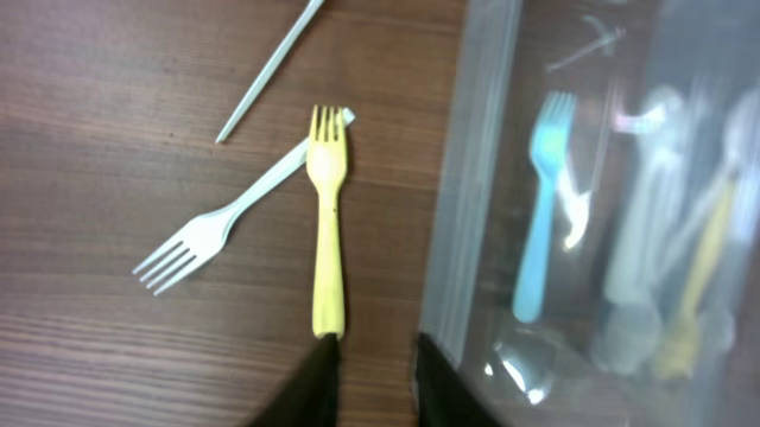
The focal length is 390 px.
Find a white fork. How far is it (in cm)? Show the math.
Pixel: (194, 244)
Opposite edges: (149, 280), (305, 155)
Apparent span = √((305 - 149)² + (280 - 155)²) = 200 px
Real span ≈ 13.3 cm
Distance = focal length × real span / apparent span = 390 × 13.3 / 200 = 25.9 cm
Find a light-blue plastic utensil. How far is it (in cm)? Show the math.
Pixel: (552, 128)
Opposite edges: (520, 320), (558, 93)
Apparent span = √((558 - 520)² + (320 - 93)²) = 230 px
Real span ≈ 16.3 cm
Distance = focal length × real span / apparent span = 390 × 16.3 / 230 = 27.6 cm
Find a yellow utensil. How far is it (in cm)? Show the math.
Pixel: (673, 361)
Opposite edges: (667, 378), (730, 218)
Apparent span = √((730 - 667)² + (378 - 218)²) = 172 px
Real span ≈ 13.0 cm
Distance = focal length × real span / apparent span = 390 × 13.0 / 172 = 29.5 cm
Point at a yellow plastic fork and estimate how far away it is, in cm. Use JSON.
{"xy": [325, 158], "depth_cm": 25.0}
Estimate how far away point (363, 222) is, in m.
0.26
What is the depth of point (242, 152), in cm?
25.1
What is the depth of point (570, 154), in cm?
27.0
